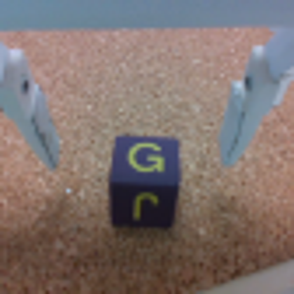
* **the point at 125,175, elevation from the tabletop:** 0.035 metres.
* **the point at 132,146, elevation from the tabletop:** 0.035 metres.
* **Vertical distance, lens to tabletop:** 0.169 metres.
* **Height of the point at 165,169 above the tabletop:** 0.035 metres.
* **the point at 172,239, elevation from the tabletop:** 0.000 metres.
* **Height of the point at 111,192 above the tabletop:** 0.027 metres.
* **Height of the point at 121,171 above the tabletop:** 0.035 metres.
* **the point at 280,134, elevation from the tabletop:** 0.000 metres.
